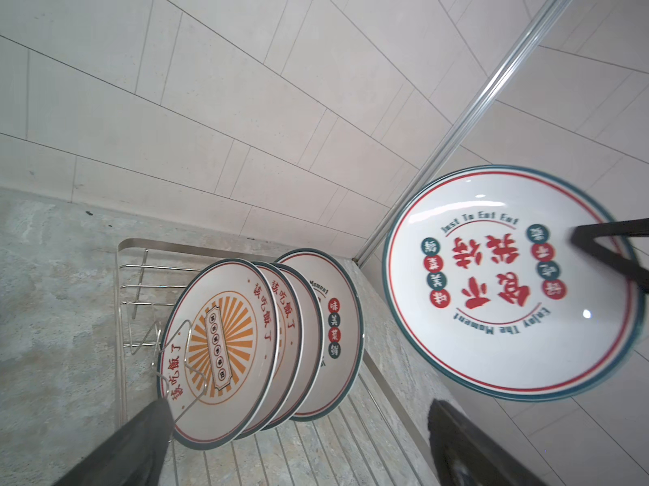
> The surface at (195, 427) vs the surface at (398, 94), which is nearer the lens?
the surface at (195, 427)
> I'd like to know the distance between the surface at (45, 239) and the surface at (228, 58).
approximately 14.7 inches
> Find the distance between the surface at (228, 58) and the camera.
approximately 17.8 inches
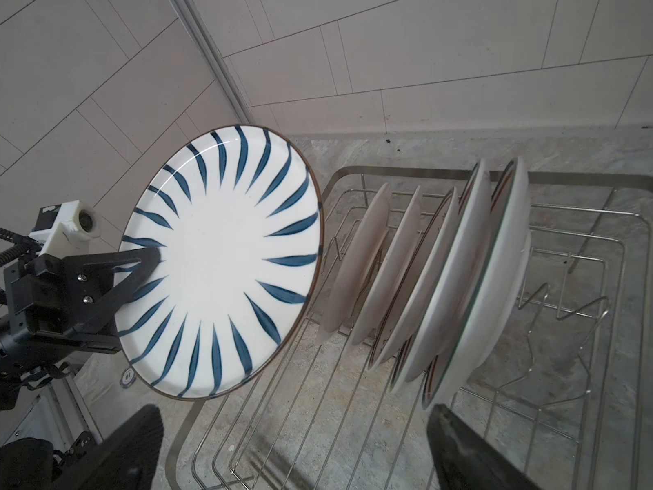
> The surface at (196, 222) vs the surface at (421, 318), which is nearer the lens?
the surface at (421, 318)
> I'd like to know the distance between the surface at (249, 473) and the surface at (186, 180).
approximately 12.8 inches
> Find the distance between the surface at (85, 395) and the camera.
approximately 18.2 inches
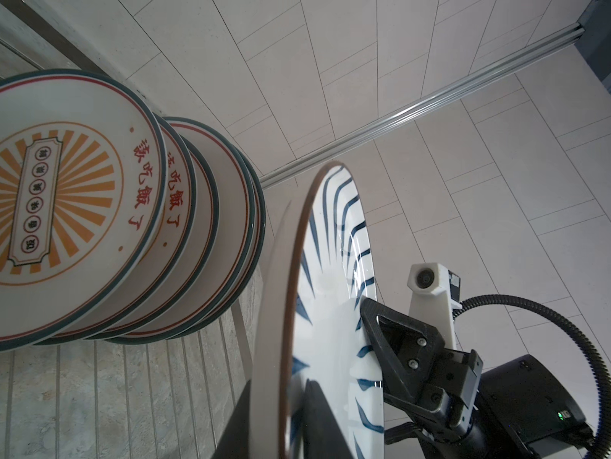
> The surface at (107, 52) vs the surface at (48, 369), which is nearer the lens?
the surface at (48, 369)
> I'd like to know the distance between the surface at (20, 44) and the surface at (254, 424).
approximately 16.6 inches
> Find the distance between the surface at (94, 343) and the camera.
approximately 8.9 inches
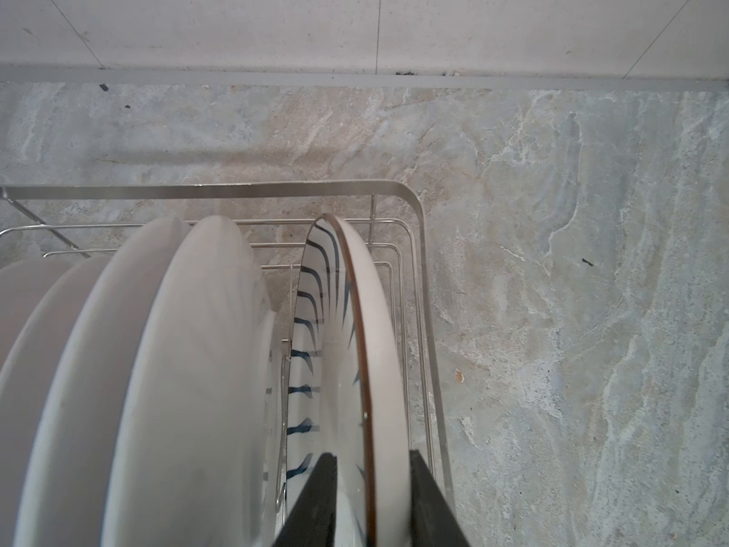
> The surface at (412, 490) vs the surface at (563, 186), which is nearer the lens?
the surface at (412, 490)
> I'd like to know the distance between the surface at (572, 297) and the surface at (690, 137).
approximately 9.5 inches
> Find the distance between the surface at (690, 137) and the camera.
approximately 13.9 inches
